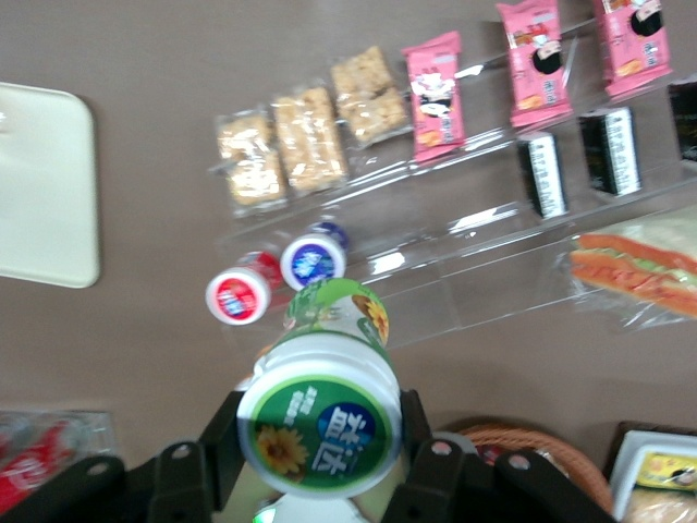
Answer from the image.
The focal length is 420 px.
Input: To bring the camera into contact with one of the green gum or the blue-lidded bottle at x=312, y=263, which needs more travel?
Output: the blue-lidded bottle
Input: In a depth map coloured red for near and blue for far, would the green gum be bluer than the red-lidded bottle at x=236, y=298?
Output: no
